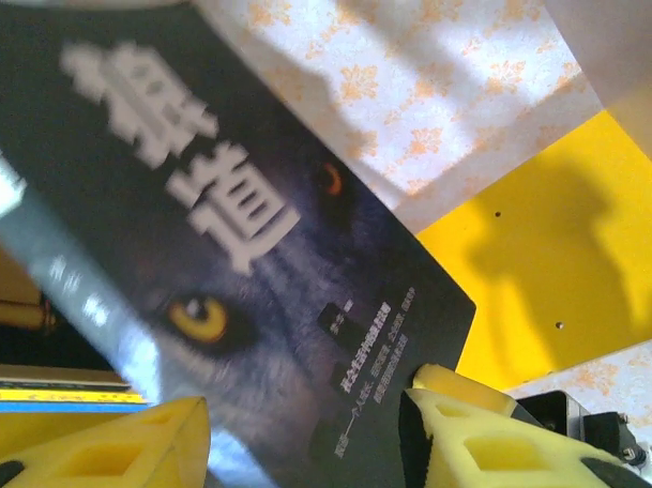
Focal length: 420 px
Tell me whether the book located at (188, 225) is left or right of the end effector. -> left
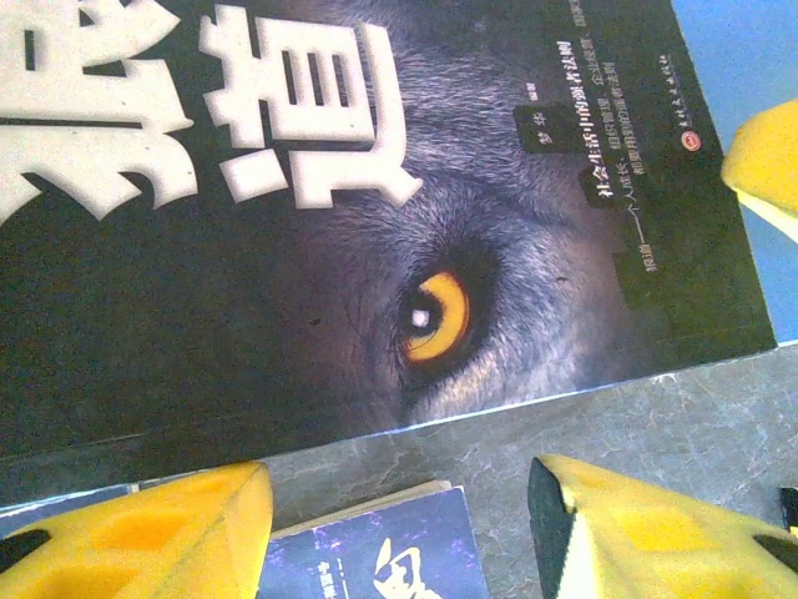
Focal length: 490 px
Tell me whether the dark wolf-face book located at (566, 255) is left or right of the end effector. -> right
